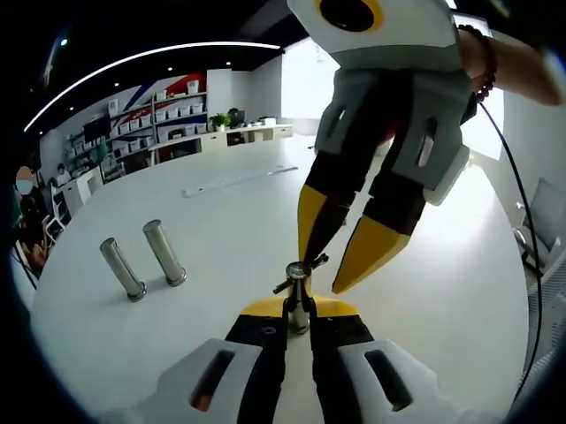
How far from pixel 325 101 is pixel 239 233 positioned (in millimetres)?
3451

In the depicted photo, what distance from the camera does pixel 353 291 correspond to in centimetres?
15.3

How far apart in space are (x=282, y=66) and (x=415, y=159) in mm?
4804

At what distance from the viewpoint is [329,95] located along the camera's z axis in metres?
2.803

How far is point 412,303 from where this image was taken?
0.133 m

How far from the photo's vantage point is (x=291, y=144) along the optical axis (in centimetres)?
87.2

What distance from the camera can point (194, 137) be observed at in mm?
2305

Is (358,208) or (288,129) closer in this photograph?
(358,208)

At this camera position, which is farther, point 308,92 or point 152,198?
point 308,92

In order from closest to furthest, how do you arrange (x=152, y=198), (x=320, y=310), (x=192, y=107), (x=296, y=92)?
(x=320, y=310)
(x=152, y=198)
(x=296, y=92)
(x=192, y=107)

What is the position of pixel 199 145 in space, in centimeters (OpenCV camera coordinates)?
(-146.3, -107.2, 245.3)

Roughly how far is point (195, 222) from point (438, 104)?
0.994 ft

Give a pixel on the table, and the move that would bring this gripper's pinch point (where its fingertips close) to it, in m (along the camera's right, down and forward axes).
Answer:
[221, 221], offset (-0.111, -0.050, 0.145)

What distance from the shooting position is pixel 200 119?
395.6cm

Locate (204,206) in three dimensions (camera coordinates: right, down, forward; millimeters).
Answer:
(-159, -16, 303)

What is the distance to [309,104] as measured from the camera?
322.3 centimetres

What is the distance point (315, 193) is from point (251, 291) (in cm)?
10.8

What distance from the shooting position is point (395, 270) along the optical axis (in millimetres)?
171

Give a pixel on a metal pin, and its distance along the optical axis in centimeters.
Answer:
(299,287), 9.5 centimeters

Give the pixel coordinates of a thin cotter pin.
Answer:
(319, 261)
